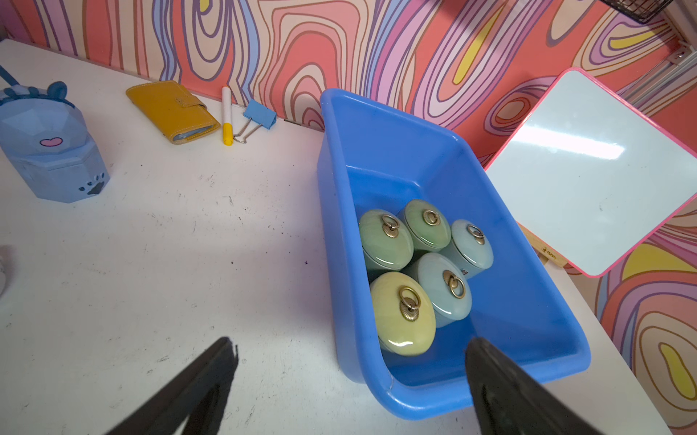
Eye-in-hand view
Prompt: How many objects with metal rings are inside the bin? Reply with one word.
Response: Five

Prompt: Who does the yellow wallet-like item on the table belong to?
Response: I can't tell who owns it from the photo.

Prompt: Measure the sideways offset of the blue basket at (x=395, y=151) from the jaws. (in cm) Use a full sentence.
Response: The side-to-side move that centers the gripper on the blue basket at (x=395, y=151) is 9.1 centimetres to the right.

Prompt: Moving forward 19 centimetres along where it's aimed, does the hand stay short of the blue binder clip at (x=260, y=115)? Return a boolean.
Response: True

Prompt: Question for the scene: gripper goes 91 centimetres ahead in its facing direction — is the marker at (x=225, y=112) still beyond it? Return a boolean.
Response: False

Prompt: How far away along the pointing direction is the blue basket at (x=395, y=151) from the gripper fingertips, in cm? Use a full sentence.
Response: Looking down the gripper's axis, the fingertips are behind the blue basket at (x=395, y=151) by 41.7 centimetres.

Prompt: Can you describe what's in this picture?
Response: A blue plastic bin holding rounded, pastel-coloured objects with metal rings on top sits on a white table, with a few small items and a whiteboard nearby and a colourful swirly pattern behind.

